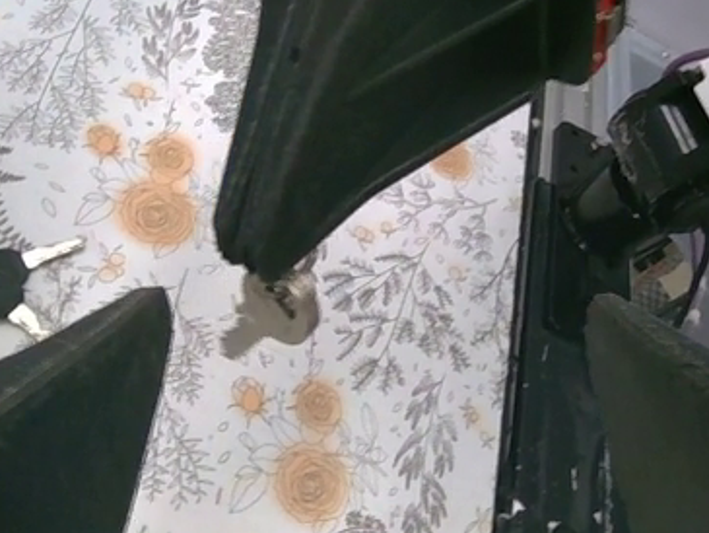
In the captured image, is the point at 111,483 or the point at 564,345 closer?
the point at 111,483

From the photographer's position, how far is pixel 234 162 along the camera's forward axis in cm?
14.2

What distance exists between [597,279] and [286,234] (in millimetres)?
447

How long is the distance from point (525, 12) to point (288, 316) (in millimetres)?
81

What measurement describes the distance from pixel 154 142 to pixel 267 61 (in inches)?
13.39

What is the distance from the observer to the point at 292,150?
0.444 ft

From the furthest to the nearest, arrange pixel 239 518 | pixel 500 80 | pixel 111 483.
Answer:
pixel 239 518, pixel 500 80, pixel 111 483

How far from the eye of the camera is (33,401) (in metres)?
0.096

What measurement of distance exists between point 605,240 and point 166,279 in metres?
0.307

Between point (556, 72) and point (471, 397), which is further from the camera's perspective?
point (471, 397)

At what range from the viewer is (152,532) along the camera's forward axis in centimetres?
36.3

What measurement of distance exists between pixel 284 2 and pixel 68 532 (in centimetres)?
9.3

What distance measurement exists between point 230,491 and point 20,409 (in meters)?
0.308

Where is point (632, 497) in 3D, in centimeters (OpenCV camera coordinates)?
(4.4, 3.6, 12.2)

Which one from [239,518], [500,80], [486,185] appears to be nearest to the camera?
[500,80]

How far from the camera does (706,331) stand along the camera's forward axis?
1.893ft

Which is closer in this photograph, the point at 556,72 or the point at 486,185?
the point at 556,72

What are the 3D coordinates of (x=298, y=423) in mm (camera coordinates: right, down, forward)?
(-30, 83, 415)

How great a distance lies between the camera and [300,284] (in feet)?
0.520

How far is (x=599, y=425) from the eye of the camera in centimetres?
49.5

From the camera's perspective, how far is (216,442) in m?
0.393

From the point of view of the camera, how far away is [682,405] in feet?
0.328

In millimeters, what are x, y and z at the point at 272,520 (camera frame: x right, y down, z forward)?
(-40, 125, 386)
